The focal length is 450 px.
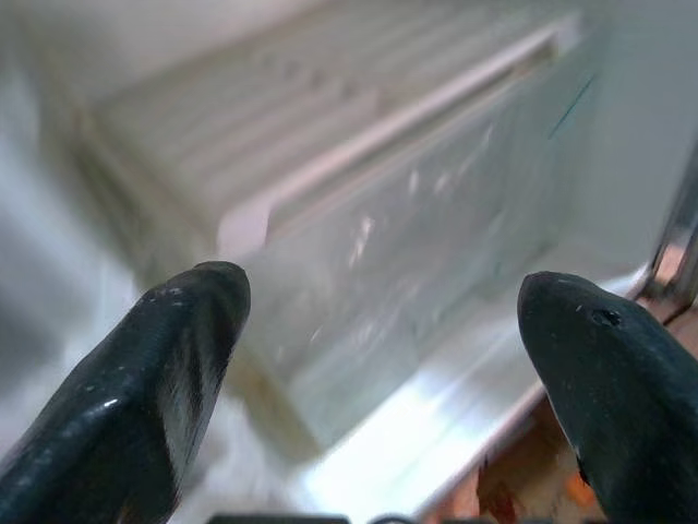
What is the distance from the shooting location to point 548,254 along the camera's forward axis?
17.49 inches

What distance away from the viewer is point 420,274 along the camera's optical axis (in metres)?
0.331

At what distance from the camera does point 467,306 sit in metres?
0.408

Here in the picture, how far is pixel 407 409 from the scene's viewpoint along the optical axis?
36.4 centimetres

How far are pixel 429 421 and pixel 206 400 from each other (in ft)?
1.004

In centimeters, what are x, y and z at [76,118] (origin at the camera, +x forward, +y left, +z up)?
(26.6, 16.8, 8.7)

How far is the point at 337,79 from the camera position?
24.5 centimetres

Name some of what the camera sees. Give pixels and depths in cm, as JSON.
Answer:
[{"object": "crisper drawer", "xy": [416, 252], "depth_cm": 31.4}]

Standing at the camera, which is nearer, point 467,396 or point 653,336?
point 653,336

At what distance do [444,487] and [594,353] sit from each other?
0.299 m

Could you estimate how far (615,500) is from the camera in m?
0.072

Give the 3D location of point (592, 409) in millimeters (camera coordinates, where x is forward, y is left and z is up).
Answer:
(75, -42, -26)

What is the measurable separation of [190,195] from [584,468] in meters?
0.177

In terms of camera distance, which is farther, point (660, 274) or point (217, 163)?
point (660, 274)

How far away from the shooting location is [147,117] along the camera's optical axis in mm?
252

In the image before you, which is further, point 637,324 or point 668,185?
point 668,185

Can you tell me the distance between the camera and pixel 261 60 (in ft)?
0.911

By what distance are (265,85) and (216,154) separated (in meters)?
0.065
